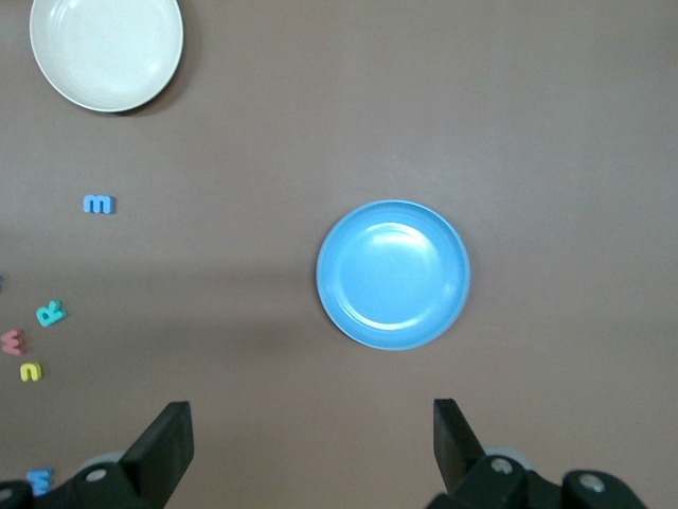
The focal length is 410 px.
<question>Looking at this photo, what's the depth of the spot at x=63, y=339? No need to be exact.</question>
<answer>Somewhere near 577mm.</answer>
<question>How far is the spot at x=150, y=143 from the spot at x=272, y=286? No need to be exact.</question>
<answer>My estimate is 255mm.</answer>
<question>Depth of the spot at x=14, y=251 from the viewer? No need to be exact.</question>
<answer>About 569mm from the camera.</answer>
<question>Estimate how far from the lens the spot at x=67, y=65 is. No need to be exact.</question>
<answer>I'd estimate 541mm.</answer>
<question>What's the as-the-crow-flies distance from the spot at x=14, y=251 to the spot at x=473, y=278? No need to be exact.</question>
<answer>My estimate is 639mm.</answer>
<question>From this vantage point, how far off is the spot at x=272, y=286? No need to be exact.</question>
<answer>The depth is 564mm.</answer>
